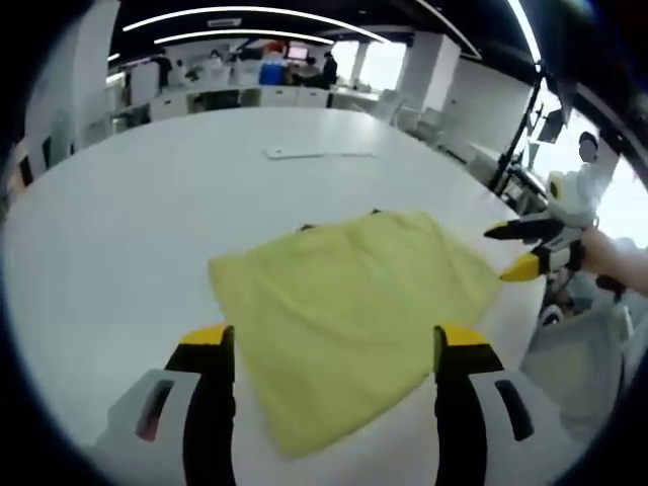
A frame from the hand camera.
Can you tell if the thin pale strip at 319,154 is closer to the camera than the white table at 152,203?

No

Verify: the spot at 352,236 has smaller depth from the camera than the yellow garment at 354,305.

No

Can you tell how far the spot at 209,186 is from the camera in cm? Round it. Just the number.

32

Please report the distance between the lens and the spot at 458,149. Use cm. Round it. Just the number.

415

